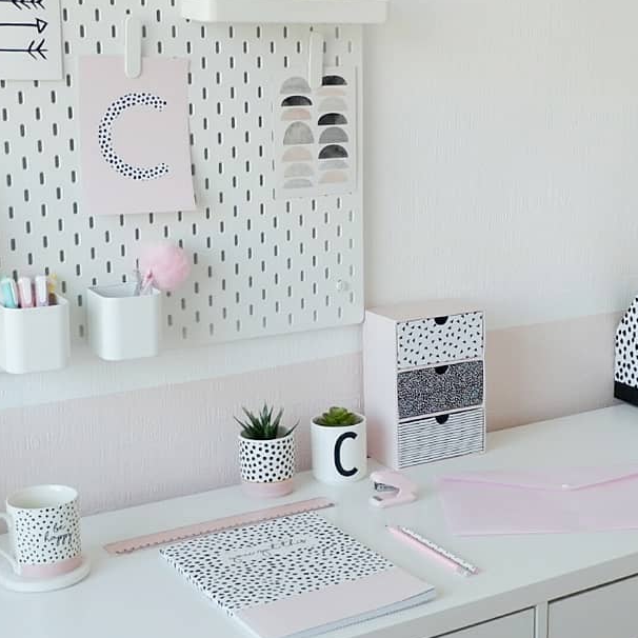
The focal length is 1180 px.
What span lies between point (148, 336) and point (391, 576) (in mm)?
429

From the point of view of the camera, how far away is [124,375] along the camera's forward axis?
5.25ft

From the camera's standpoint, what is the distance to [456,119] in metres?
1.81

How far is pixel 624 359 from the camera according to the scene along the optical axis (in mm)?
2008

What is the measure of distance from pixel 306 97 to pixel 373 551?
0.63 meters

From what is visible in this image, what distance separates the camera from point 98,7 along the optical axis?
1.49 metres

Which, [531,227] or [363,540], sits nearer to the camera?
[363,540]

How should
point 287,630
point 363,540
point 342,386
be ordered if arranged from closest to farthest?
point 287,630
point 363,540
point 342,386

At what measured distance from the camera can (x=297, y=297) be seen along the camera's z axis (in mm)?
1704

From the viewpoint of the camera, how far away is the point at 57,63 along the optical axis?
4.83ft

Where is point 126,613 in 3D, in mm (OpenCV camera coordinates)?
(-208, 319, 1306)

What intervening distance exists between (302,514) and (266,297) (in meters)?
0.31

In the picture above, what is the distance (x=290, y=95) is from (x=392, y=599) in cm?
71

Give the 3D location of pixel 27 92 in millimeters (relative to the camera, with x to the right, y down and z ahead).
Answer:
(-359, -280, 1462)

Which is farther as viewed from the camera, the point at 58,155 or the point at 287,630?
the point at 58,155

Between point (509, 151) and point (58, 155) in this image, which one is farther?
point (509, 151)

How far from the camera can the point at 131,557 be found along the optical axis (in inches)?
57.1

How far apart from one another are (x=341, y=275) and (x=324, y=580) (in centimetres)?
53

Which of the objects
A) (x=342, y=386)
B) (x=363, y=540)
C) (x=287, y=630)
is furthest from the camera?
(x=342, y=386)

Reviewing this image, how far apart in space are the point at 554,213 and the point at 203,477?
2.38ft

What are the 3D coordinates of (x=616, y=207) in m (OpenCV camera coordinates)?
(0.51, -0.19, 2.00)

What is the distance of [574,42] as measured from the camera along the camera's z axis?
1897 mm

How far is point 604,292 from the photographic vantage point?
202 cm
